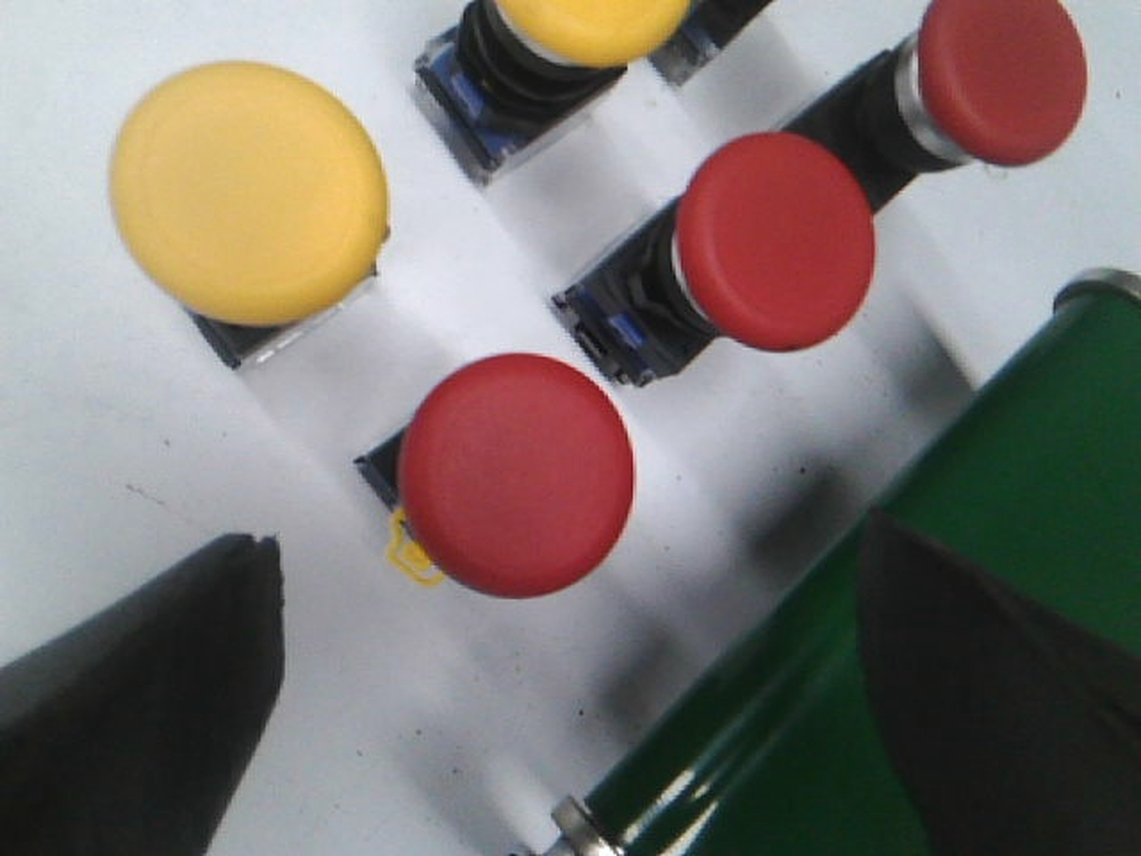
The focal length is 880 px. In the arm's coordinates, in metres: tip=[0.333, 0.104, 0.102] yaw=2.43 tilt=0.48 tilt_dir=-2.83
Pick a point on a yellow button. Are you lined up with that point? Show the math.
Yellow button: pixel (252, 188)
Going straight down, the gripper lands at: (526, 606)
Error right in the image ~ -0.042 m
Error up in the image ~ 0.061 m
Image right, in the arm's axes = (cos(yaw), sin(yaw)) = (cos(2.43), sin(2.43)) = (-0.757, 0.653)
Image up, in the arm's axes = (-sin(yaw), cos(yaw)) = (-0.653, -0.757)
Move = error right * image right + error up * image up = -0.042 * (-0.757, 0.653) + 0.061 * (-0.653, -0.757) = (-0.008, -0.074) m
Target = tip + move = (0.333, 0.104) + (-0.008, -0.074) = (0.325, 0.030) m
Distance to move = sqrt((-0.008)**2 + (-0.074)**2) = 0.074 m
Lined up (within 0.02 m)? 0.074 >= 0.02, so no
